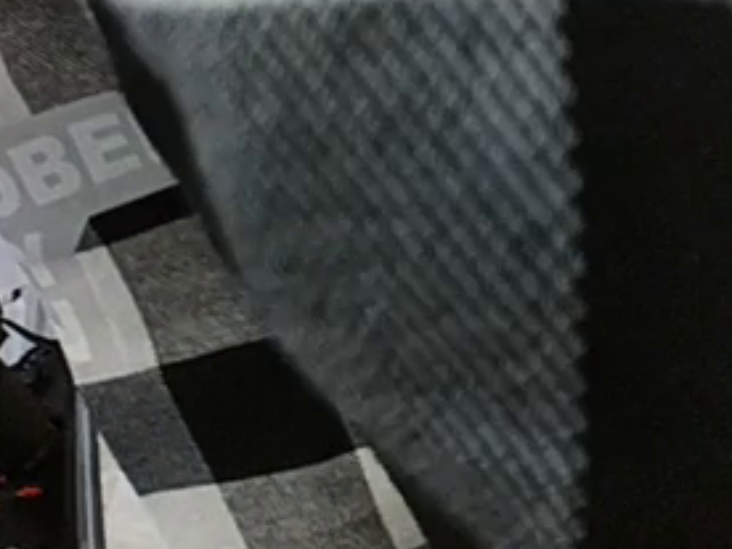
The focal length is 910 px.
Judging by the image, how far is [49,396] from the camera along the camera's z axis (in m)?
0.564

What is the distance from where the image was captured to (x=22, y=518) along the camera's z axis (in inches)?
19.35

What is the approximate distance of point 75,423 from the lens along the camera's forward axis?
0.554m

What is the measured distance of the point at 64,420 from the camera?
54.6cm

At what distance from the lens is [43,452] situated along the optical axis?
52.7 centimetres
